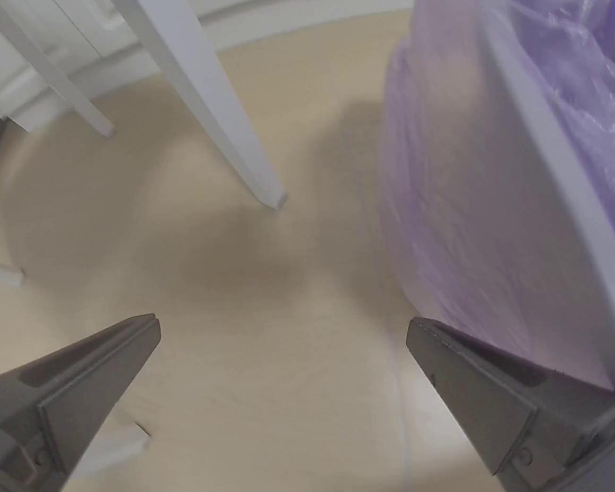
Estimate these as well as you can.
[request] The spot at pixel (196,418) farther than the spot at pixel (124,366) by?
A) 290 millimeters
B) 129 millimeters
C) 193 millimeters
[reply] C) 193 millimeters
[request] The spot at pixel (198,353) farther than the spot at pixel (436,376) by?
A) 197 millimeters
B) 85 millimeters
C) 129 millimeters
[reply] A) 197 millimeters
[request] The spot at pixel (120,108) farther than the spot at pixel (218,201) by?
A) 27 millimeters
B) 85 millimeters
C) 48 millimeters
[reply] B) 85 millimeters
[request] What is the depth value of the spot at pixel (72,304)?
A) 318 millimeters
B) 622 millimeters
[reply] A) 318 millimeters
